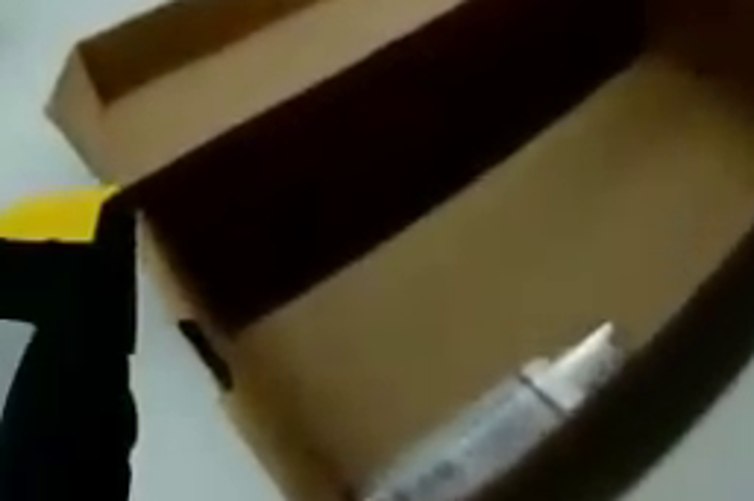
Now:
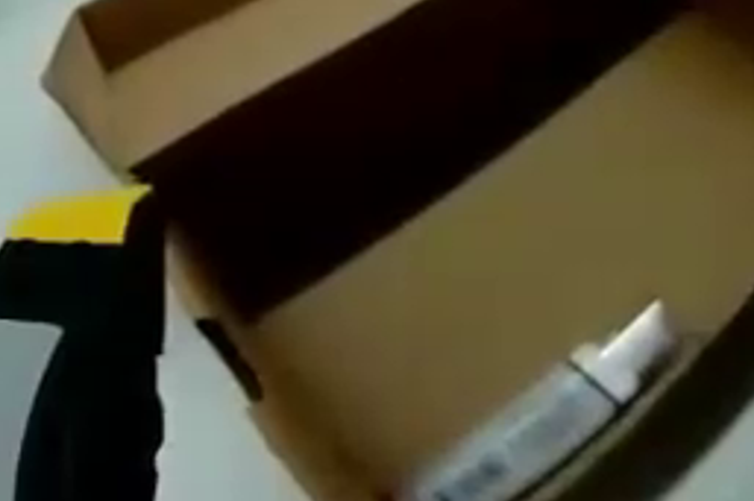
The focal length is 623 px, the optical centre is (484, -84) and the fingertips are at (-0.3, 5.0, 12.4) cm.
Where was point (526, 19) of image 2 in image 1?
[493, 57]
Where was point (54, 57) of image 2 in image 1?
[56, 88]
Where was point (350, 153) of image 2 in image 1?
[328, 179]
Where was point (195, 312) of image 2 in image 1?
[176, 315]
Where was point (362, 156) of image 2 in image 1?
[339, 182]
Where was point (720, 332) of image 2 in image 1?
[646, 355]
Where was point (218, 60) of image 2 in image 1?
[208, 92]
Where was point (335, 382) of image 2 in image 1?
[311, 387]
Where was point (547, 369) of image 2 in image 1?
[501, 380]
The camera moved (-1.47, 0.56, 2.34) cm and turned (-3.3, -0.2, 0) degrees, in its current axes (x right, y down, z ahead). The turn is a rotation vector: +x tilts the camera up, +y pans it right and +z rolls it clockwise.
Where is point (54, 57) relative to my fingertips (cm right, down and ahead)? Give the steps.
In image 1: (56, 88)
Lens distortion: too large to triangulate
Depth by eye ≈ 18.9 cm
Right of the camera ≈ -16.2 cm
Down from the camera ≈ 5.3 cm
From the fingertips = (right, down, depth) - fingertips = (-16.2, 5.3, 18.9) - (-0.3, 5.0, 12.4) = (-15.9, 0.3, 6.5) cm
Between the fingers? no
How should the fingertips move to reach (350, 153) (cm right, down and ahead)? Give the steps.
In image 1: (328, 179)
Lens distortion: too large to triangulate
Depth by eye ≈ 23.1 cm
Right of the camera ≈ -5.3 cm
Down from the camera ≈ 9.4 cm
From the fingertips = (right, down, depth) - fingertips = (-5.3, 9.4, 23.1) - (-0.3, 5.0, 12.4) = (-5.0, 4.4, 10.7) cm
Between the fingers? no
